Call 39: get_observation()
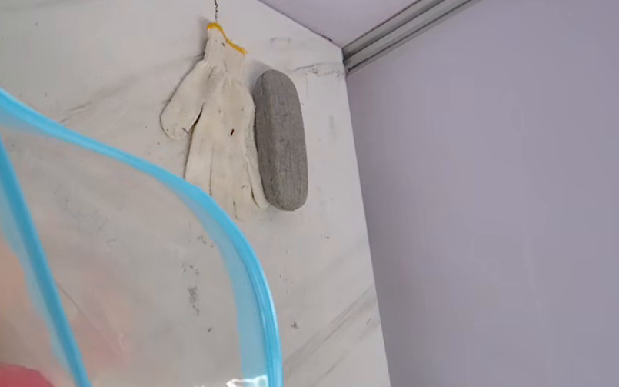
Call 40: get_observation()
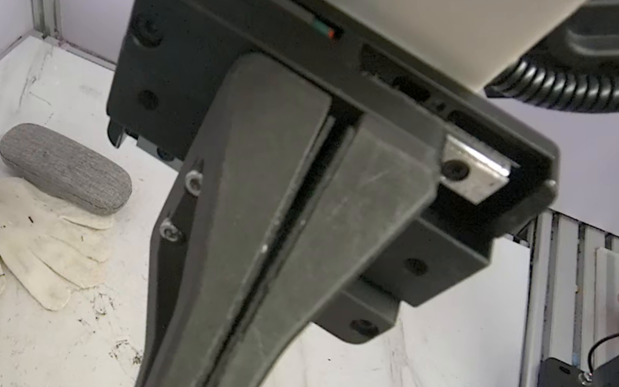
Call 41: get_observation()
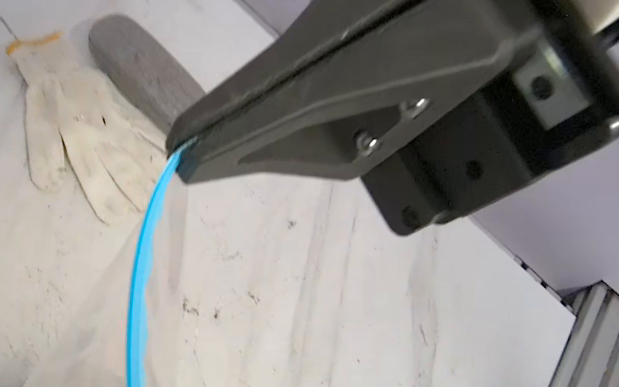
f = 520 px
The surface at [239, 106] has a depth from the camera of 0.138 metres.
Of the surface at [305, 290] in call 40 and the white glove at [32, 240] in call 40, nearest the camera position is the surface at [305, 290] in call 40.
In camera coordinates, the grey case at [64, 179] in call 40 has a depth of 0.517 metres.
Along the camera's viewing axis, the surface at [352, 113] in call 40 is 0.117 metres out.
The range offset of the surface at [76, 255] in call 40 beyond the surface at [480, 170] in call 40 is 0.352 metres.
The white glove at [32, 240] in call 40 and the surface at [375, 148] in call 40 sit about 0.474 metres from each other.
